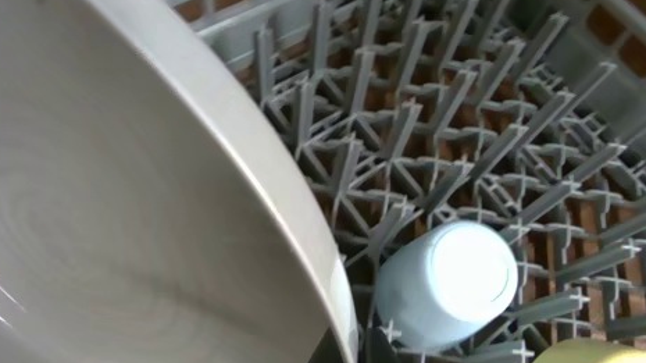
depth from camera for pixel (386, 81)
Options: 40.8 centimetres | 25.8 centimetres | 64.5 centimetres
40.8 centimetres
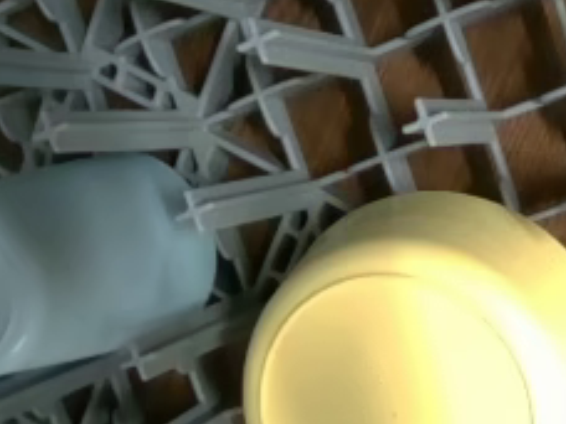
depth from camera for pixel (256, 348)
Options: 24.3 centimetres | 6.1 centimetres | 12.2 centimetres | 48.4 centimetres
24.3 centimetres
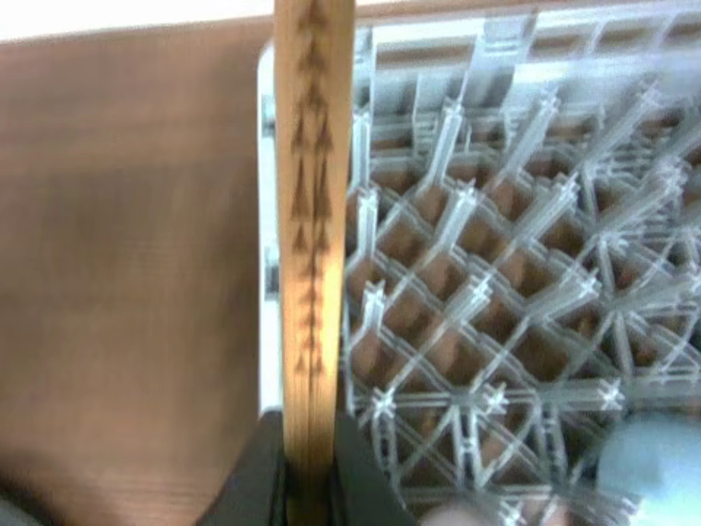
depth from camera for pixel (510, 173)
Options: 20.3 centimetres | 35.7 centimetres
35.7 centimetres
